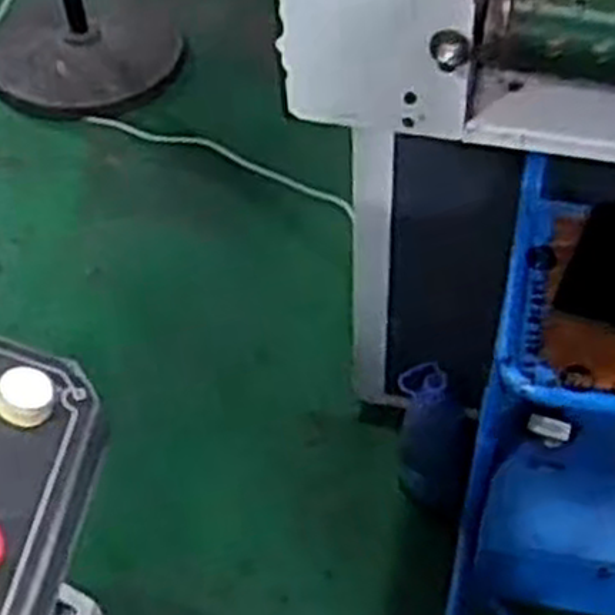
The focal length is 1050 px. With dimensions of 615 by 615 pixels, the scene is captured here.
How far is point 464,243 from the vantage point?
4.327 ft

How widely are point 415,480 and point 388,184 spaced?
48.5 cm

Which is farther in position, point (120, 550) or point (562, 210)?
point (120, 550)

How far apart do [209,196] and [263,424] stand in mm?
479

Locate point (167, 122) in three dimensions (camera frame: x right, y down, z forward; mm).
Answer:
(-269, -356, 2110)

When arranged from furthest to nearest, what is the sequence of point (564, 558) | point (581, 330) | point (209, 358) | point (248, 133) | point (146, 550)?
point (248, 133)
point (209, 358)
point (146, 550)
point (564, 558)
point (581, 330)

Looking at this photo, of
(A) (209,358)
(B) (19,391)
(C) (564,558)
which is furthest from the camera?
(A) (209,358)

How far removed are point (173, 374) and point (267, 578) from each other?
0.441 meters

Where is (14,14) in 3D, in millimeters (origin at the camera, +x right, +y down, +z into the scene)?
(-574, -572, 2193)

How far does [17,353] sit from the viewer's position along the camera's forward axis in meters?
0.677

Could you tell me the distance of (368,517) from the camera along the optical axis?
1561mm

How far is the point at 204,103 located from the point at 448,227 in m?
0.938

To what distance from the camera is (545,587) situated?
4.409ft

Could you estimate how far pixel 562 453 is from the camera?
1.347m

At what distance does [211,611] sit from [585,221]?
2.437ft

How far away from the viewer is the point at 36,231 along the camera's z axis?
77.79 inches

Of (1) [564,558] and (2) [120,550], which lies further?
(2) [120,550]

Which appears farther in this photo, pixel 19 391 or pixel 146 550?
pixel 146 550

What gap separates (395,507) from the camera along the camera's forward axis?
5.187 ft

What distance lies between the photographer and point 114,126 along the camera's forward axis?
2135mm

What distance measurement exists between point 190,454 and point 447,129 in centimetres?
82.8

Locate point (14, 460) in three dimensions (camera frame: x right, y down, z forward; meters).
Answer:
(-0.175, 0.092, 0.636)

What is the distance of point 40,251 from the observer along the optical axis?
6.341ft
